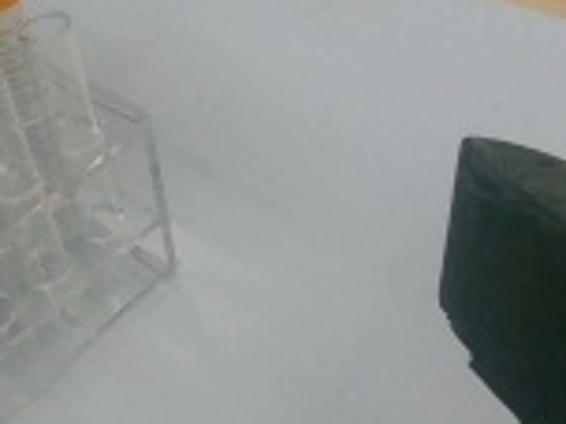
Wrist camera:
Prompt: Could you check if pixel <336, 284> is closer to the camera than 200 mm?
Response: no

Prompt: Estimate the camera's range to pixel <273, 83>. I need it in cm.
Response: about 36.2 cm

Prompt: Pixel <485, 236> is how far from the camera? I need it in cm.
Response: about 9.7 cm

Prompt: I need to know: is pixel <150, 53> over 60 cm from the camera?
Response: no

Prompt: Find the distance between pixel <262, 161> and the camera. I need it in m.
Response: about 0.326 m

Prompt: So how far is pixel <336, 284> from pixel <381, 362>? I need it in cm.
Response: about 3.4 cm

